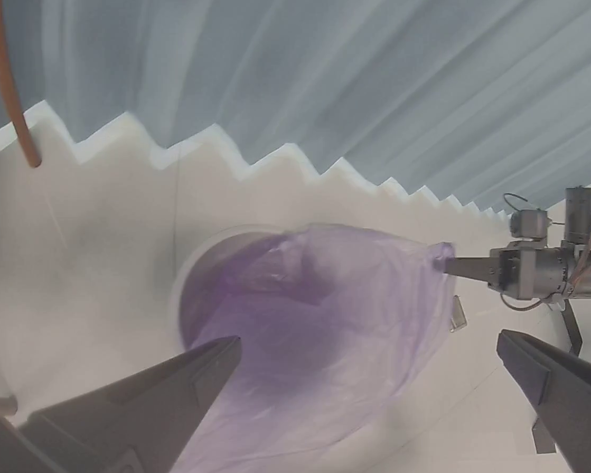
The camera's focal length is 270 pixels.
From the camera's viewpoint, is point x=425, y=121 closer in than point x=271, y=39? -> No.
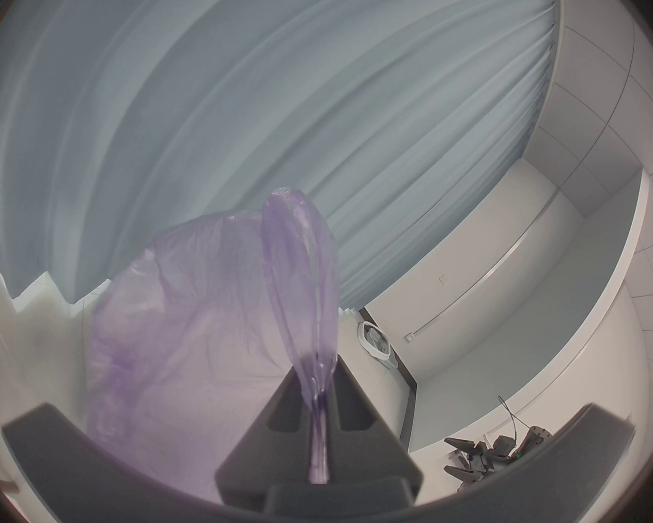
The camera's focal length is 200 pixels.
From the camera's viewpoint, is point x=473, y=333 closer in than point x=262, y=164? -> No.
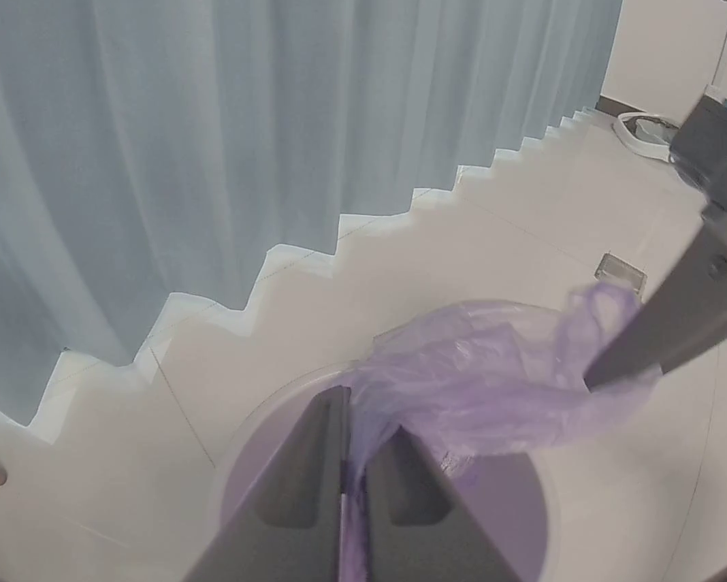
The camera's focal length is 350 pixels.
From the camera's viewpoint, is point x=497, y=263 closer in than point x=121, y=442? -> No.
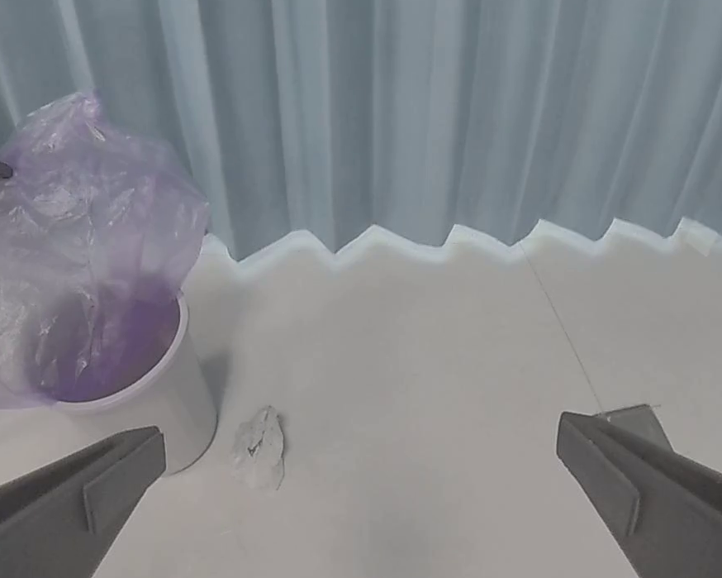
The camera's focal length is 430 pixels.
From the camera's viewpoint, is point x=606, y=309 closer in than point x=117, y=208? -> No.
